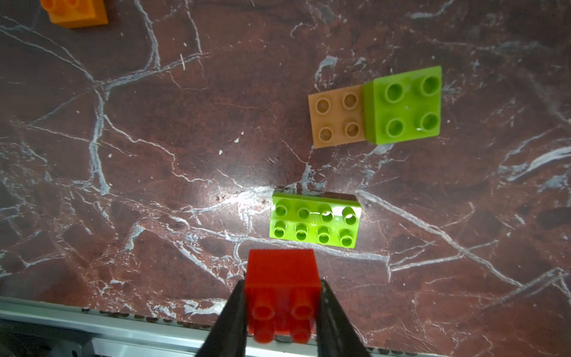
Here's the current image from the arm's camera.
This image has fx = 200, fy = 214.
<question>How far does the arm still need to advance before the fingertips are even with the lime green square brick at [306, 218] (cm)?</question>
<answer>About 5.1 cm.</answer>
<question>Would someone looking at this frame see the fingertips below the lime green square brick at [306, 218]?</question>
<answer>Yes.</answer>
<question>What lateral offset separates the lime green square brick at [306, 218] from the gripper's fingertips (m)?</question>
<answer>Roughly 0.017 m to the right for the lime green square brick at [306, 218].</answer>
